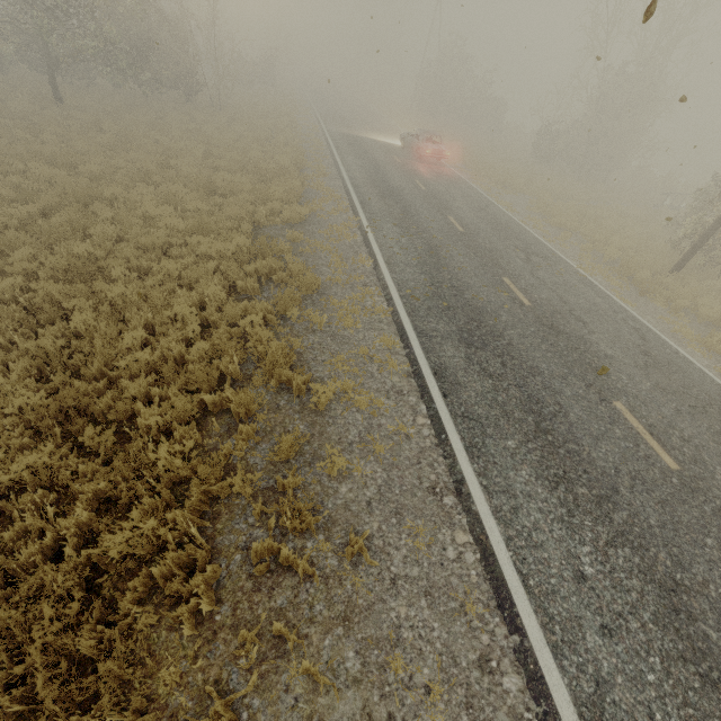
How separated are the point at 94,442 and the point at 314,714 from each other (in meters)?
4.21

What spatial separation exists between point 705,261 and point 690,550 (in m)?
14.6

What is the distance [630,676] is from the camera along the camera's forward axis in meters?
3.77

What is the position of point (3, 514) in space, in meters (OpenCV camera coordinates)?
(-4.35, 1.87, 4.39)

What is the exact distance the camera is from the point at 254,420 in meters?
5.80

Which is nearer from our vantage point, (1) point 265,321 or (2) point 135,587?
(2) point 135,587

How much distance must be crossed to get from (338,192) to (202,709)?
1608cm

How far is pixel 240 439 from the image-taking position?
5383mm

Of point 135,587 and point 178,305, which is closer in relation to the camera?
point 135,587

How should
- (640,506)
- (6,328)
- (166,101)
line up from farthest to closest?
(166,101), (6,328), (640,506)

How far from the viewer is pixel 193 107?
24.0m

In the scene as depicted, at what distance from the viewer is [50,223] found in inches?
348

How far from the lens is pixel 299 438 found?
565cm

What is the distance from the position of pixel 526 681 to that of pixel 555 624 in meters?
0.67

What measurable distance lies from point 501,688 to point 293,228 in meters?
11.8

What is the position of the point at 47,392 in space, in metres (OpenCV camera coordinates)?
(-5.02, 0.52, 5.79)

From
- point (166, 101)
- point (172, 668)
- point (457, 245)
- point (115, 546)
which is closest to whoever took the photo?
point (172, 668)

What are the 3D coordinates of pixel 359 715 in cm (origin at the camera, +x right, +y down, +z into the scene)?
(-1, 335, 339)

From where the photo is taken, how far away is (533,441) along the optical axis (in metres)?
6.04

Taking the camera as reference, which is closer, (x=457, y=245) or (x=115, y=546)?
(x=115, y=546)

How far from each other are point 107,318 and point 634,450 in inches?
399

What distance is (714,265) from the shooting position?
47.0 feet
